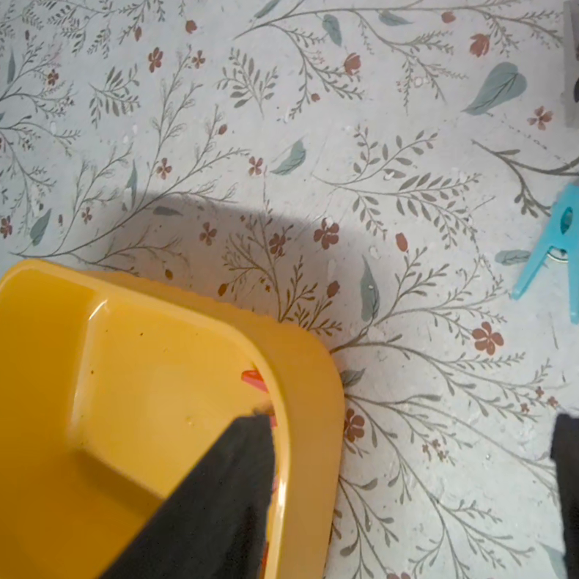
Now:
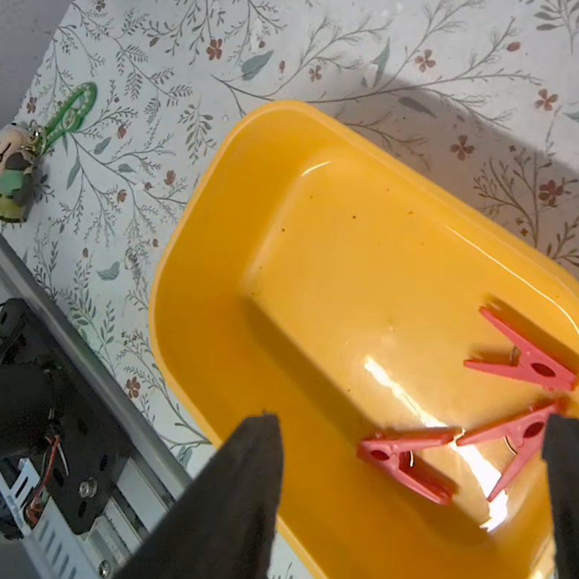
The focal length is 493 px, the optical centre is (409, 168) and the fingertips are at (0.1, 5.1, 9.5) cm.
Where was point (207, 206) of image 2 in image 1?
out of view
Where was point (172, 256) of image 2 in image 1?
out of view
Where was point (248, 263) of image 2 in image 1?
[67, 418]
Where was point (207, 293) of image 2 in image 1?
[31, 463]
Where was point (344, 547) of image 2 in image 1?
out of view
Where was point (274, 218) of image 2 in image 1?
[79, 365]
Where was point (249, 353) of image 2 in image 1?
[86, 501]
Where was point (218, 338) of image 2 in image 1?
[49, 503]
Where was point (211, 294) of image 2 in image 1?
[37, 461]
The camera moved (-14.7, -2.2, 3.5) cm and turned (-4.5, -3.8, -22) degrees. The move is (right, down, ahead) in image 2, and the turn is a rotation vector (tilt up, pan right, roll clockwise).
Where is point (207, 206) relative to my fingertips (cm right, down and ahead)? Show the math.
Match in image 1: out of view, so can't triangulate
Depth by eye ≈ 29.9 cm
Right of the camera ≈ -12.3 cm
Down from the camera ≈ 2.1 cm
From the fingertips = (right, down, depth) - fingertips = (-12.3, 2.1, 29.9) - (0.1, 5.1, 9.5) = (-12.4, -3.0, 20.4) cm
Between the fingers? no
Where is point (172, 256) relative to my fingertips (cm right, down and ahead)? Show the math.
Match in image 1: out of view, so can't triangulate
Depth by eye ≈ 29.4 cm
Right of the camera ≈ -14.2 cm
Down from the camera ≈ 4.9 cm
From the fingertips = (right, down, depth) - fingertips = (-14.2, 4.9, 29.4) - (0.1, 5.1, 9.5) = (-14.3, -0.2, 19.9) cm
Between the fingers? no
